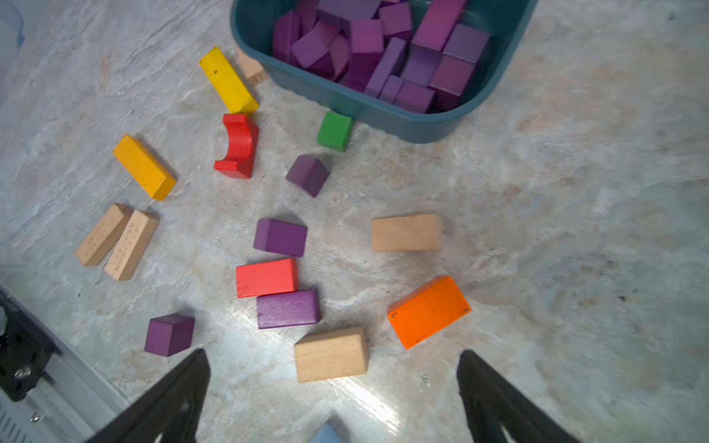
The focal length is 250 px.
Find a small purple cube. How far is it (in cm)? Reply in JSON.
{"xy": [171, 329], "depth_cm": 25.0}
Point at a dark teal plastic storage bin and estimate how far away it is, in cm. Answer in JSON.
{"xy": [500, 17], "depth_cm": 22.1}
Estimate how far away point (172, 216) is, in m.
0.301
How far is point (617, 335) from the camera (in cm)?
20.4
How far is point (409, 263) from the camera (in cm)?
24.2
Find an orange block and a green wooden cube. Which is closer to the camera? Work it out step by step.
Orange block: pixel (437, 303), depth ≈ 20.8 cm
Green wooden cube: pixel (336, 128), depth ≈ 25.9 cm
Depths: 20.8 < 25.9
Answer: orange block
